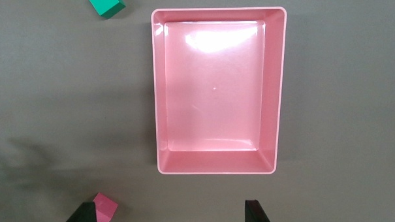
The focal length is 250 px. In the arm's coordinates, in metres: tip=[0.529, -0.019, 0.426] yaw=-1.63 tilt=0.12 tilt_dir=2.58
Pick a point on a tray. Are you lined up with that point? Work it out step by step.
Tray: pixel (277, 91)
Going straight down, the gripper lands at: (191, 96)
Error right in the image ≈ 0.167 m
Error up in the image ≈ 0.024 m
Image right, in the arm's axes = (cos(yaw), sin(yaw)) = (cos(-1.63), sin(-1.63)) = (-0.059, -0.998)
Image up, in the arm's axes = (-sin(yaw), cos(yaw)) = (0.998, -0.059)
Move = error right * image right + error up * image up = 0.167 * (-0.059, -0.998) + 0.024 * (0.998, -0.059) = (0.014, -0.168) m
New position = tip + move = (0.529, -0.019) + (0.014, -0.168) = (0.543, -0.187) m
Length of the move = sqrt(0.014^2 + (-0.168)^2) = 0.169 m
Lined up (within 0.02 m)? 0.169 >= 0.02, so no
